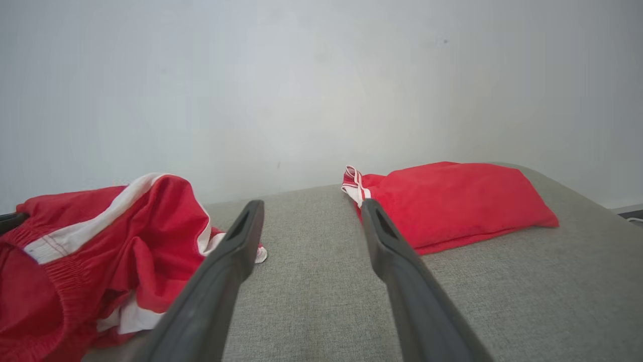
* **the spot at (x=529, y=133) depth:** 20.7 in
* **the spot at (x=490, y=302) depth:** 7.4 in
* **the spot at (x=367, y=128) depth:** 20.7 in
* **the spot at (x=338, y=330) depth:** 7.3 in
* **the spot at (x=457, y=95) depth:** 19.6 in
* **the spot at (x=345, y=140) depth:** 21.1 in
